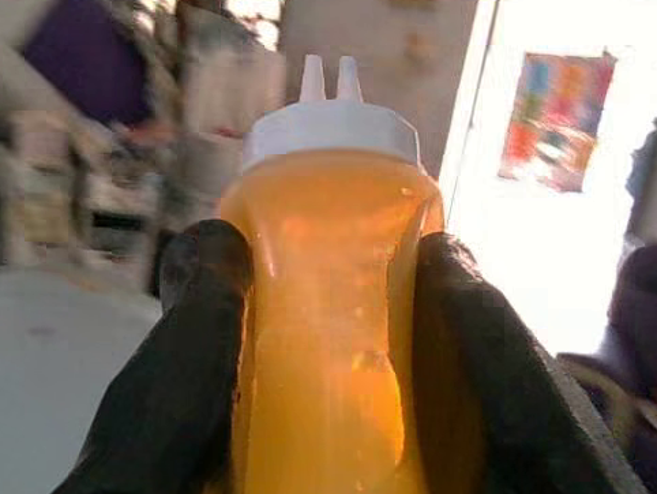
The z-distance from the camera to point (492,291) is 7.8 centimetres.
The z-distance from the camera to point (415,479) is 7.8 centimetres.
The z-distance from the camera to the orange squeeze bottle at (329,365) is 8.3 centimetres.
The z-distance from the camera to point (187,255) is 8.5 centimetres.
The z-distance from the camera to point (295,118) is 10.3 centimetres.
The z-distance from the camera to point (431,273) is 8.6 centimetres.
